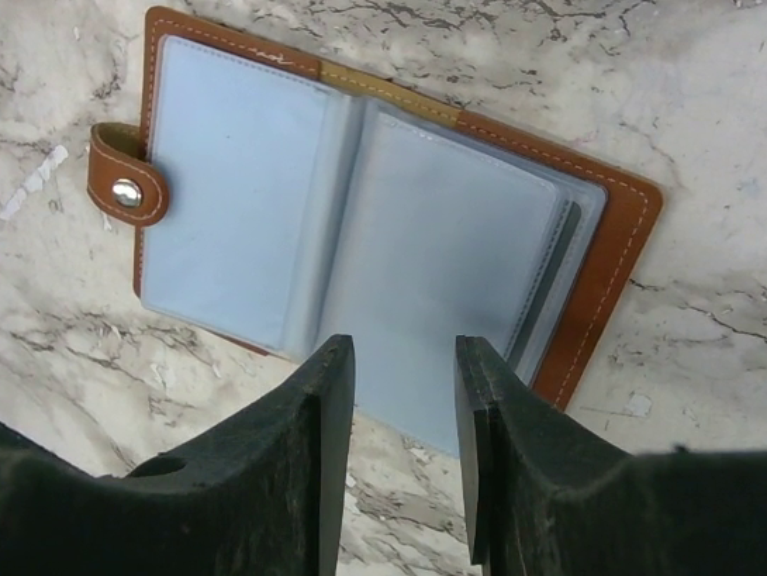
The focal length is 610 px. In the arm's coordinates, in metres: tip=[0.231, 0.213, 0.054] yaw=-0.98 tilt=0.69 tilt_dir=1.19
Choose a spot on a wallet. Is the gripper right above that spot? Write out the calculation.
Wallet: at (339, 207)
Going straight down, the gripper lands at: (450, 307)
Offset right in the image ~ -0.037 m
Offset up in the image ~ 0.025 m
Image right, in the arm's axes = (cos(yaw), sin(yaw)) = (cos(-0.98), sin(-0.98)) = (0.557, -0.830)
Image up, in the arm's axes = (-sin(yaw), cos(yaw)) = (0.830, 0.557)
Move = offset right * image right + offset up * image up = -0.037 * (0.557, -0.830) + 0.025 * (0.830, 0.557) = (0.000, 0.045) m
Goal = tip + move = (0.231, 0.213) + (0.000, 0.045) = (0.231, 0.258) m
Distance to move = sqrt(0.000**2 + 0.045**2) = 0.045 m
Lined up (within 0.02 m)? 0.045 >= 0.02, so no
